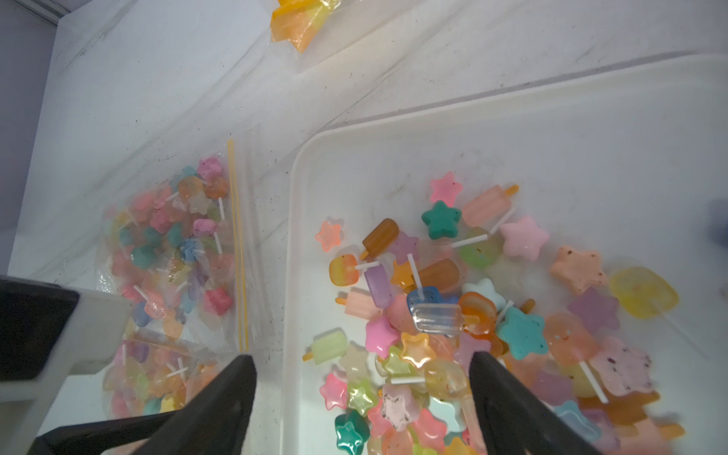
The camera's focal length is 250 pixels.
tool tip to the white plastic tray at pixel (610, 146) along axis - 8.5 centimetres
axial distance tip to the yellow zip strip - 19.4 centimetres
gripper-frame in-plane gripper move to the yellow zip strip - left by 13.0 centimetres / up by 3.4 centimetres
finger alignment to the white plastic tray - right by 14.1 centimetres / up by 6.0 centimetres
